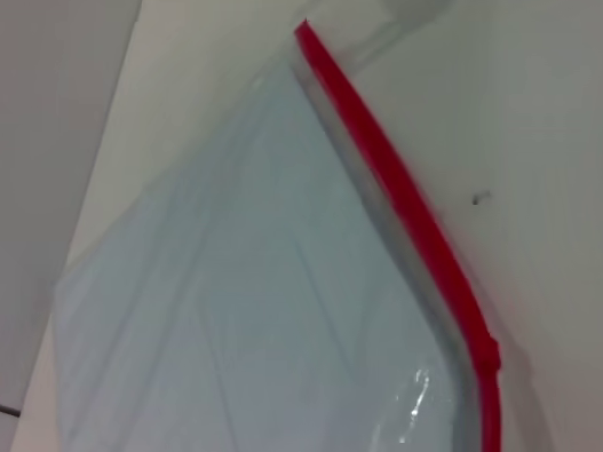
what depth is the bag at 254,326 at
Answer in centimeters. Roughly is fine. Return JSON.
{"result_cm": 30}
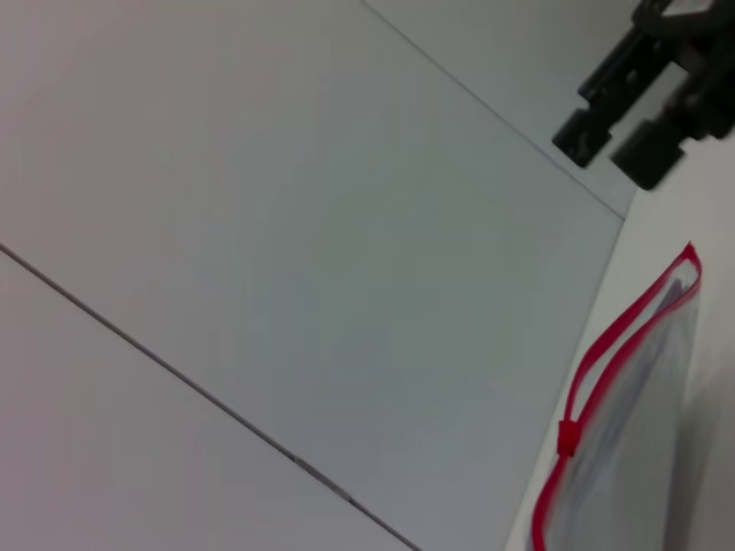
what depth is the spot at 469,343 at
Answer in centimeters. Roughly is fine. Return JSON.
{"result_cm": 55}
